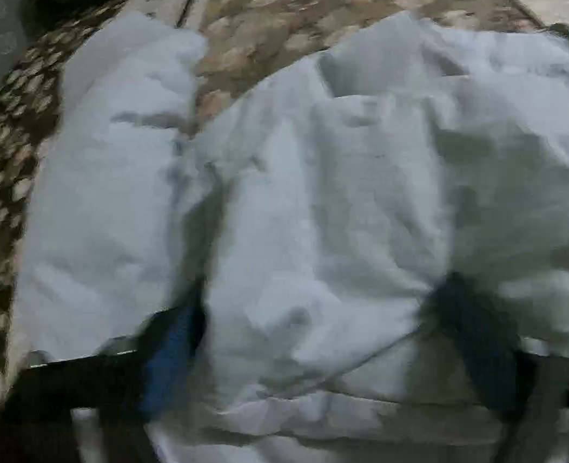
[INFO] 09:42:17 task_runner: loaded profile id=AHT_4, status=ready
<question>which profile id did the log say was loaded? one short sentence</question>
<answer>The loaded profile id is AHT_4.</answer>
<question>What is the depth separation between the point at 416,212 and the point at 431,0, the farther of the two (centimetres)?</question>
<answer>15.9 centimeters.</answer>
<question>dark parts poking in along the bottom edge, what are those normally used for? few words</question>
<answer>grasping and holding things</answer>
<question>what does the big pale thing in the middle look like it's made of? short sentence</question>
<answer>It looks like it's made of soft, wrinkled fabric.</answer>
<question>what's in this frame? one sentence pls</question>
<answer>A crumpled pale cloth item, possibly a garment, lies on a speckled surface, with dark gripper fingers at the bottom edge.</answer>
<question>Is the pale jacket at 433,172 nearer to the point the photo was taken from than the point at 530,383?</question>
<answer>No.</answer>
